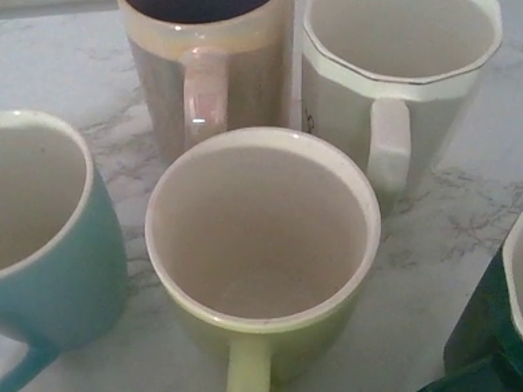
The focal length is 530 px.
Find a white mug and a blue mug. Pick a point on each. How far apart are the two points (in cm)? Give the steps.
White mug: pixel (401, 28), depth: about 24.8 cm
Blue mug: pixel (2, 220), depth: about 24.3 cm
Offset in the image plane: about 20.7 cm
Depth offset = 24.8 - 24.3 = 0.5 cm
Total distance = sqrt(offset in the image plane^2 + depth offset^2) = sqrt(20.7^2 + 0.5^2) = 20.7 cm
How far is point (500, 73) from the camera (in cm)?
35.6
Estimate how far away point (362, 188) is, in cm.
18.9
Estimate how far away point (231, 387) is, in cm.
16.5
